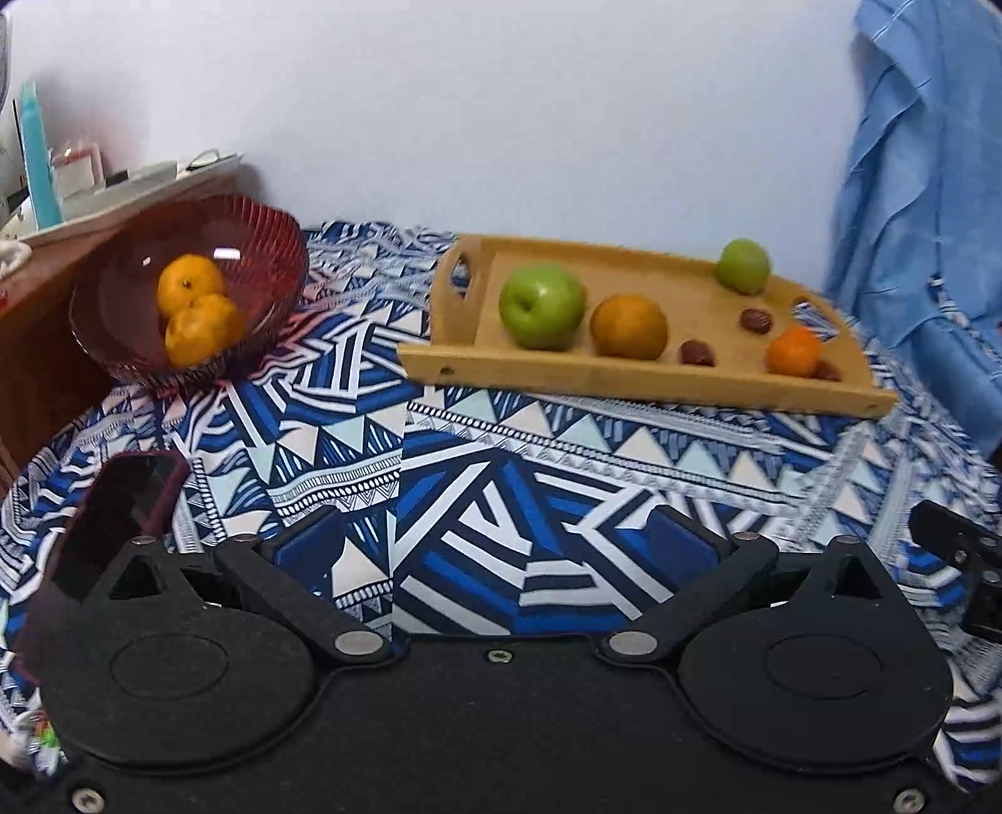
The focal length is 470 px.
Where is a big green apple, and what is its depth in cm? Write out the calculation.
Position in the image: (542, 305)
Opposite edges: (498, 304), (585, 309)
Size in pixels = sqrt((585 - 498)**2 + (309 - 304)**2) = 87 px
Actual size ~ 5.7 cm
Distance = focal length * actual size / size in pixels = 470 * 5.7 / 87 = 30.8 cm
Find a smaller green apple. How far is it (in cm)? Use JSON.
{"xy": [744, 265], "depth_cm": 42.2}
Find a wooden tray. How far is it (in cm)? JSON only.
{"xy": [627, 389], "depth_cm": 28.2}
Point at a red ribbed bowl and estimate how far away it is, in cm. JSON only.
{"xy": [270, 276], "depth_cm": 36.4}
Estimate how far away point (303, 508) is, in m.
0.22
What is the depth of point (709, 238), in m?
0.63
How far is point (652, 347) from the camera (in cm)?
27.9
